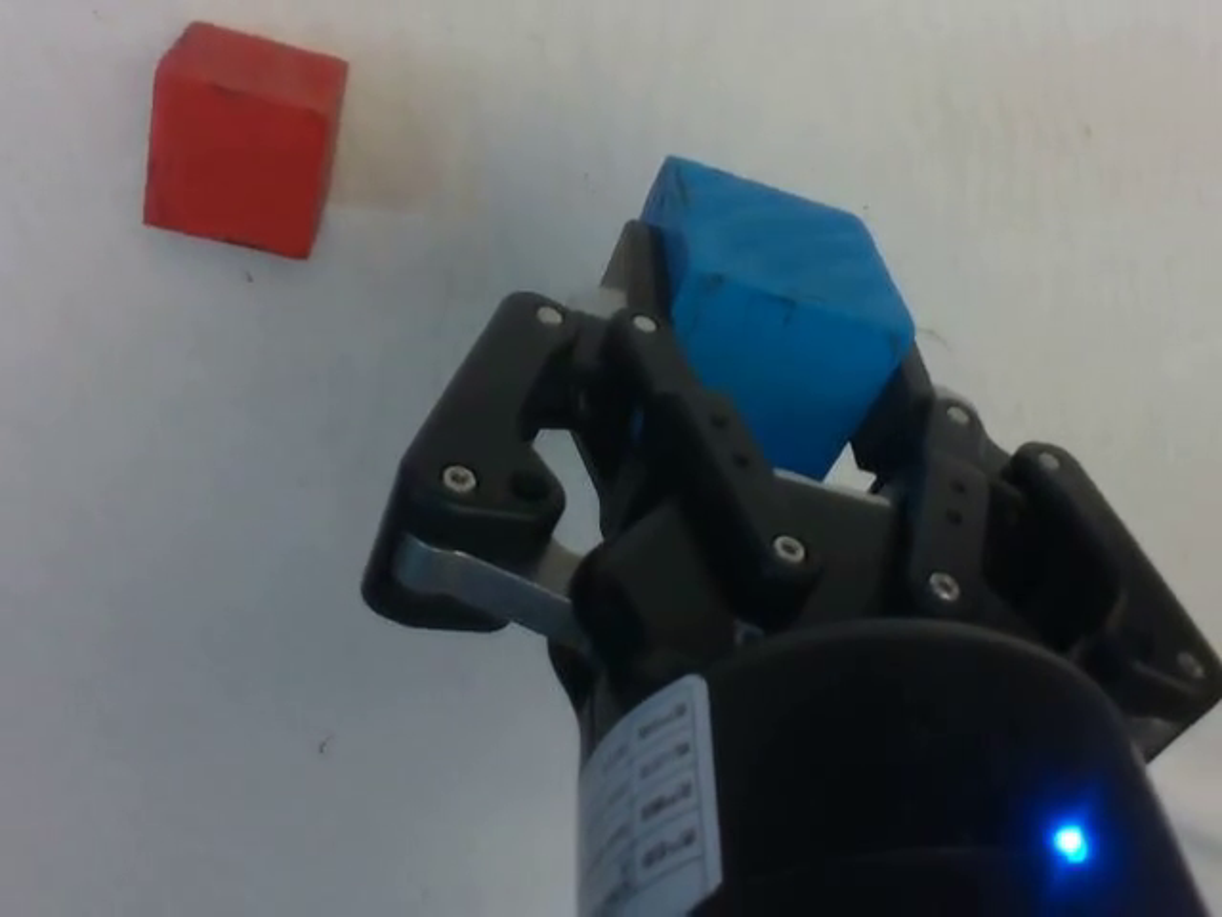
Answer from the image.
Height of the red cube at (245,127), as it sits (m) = 0.051
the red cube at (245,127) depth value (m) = 0.337
